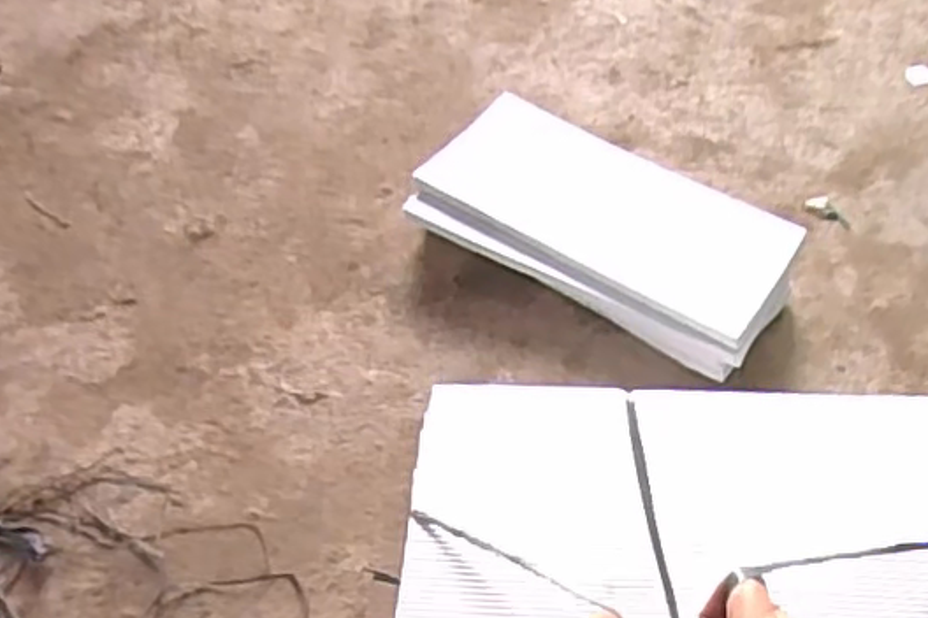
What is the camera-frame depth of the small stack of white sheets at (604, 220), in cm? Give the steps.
Edges: (442, 147), (778, 314)
Real size across the line of sight ≈ 29.4 cm
Size in pixels = √((778 - 442)² + (314 - 147)²) = 375 px
Focal length ≈ 990 px
Depth = focal length · real size / size in pixels = 990 · 29.4 / 375 = 77.6 cm
